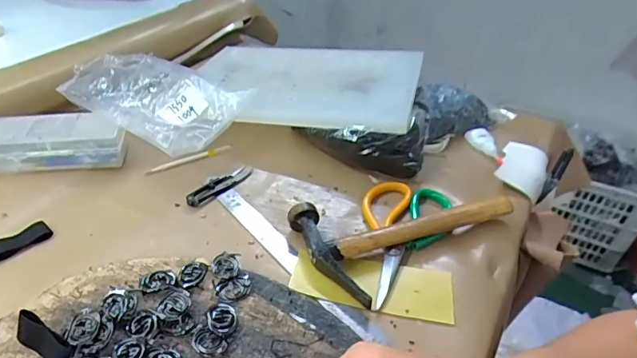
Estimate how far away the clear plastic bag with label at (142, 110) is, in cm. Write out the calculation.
Edge pixels: (73, 70), (227, 128)
Real size across the view: about 22.9 cm
Size in pixels = sqrt((227 - 73)^2 + (128 - 70)^2) = 165 px
Focal length: about 470 px
Distance from the camera = focal length * real size / size in pixels = 470 * 22.9 / 165 = 65.2 cm
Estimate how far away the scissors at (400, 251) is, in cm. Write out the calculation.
Edge pixels: (451, 206), (375, 296)
Real size across the view: about 12.7 cm
Size in pixels = sqrt((451 - 375)^2 + (296 - 206)^2) = 118 px
Distance from the camera = focal length * real size / size in pixels = 470 * 12.7 / 118 = 50.6 cm
